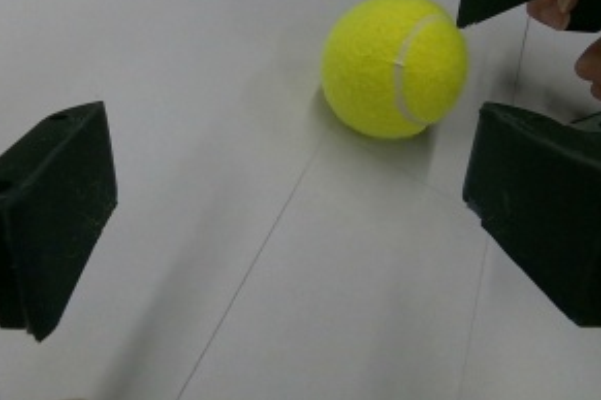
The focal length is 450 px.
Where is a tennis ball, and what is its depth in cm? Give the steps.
Pixel: (395, 67)
Edge pixels: (323, 65), (465, 65)
Span in the image = 465 − 323 = 142 px
Real span ≈ 6.1 cm
Distance from the camera = focal length × real span ÷ span in the image = 450 × 6.1 ÷ 142 = 19.3 cm
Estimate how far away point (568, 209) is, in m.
0.06
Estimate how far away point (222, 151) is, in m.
0.20
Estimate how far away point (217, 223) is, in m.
0.18
